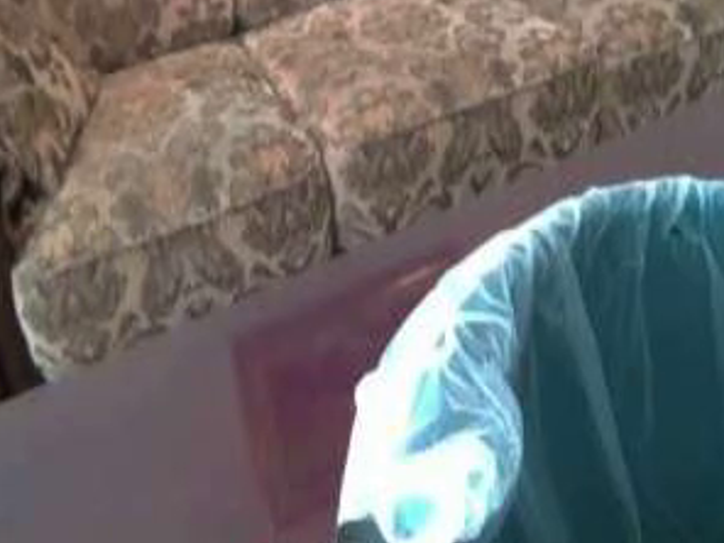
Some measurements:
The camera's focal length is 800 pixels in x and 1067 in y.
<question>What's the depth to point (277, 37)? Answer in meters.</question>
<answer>I'd estimate 1.767 m.</answer>
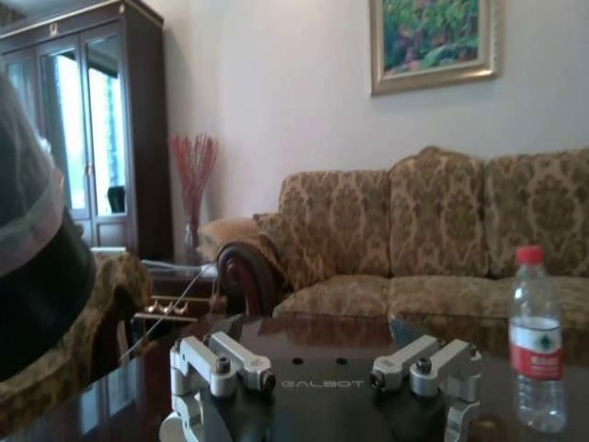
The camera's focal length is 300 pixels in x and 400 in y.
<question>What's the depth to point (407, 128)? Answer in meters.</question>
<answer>I'd estimate 2.128 m.</answer>
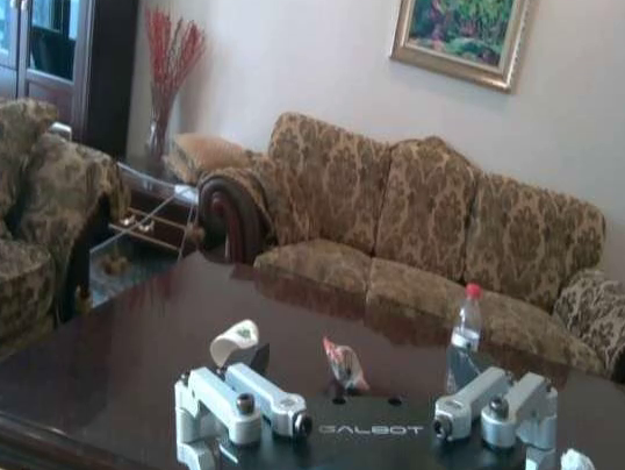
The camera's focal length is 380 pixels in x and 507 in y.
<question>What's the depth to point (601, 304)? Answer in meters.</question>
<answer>I'd estimate 1.764 m.</answer>
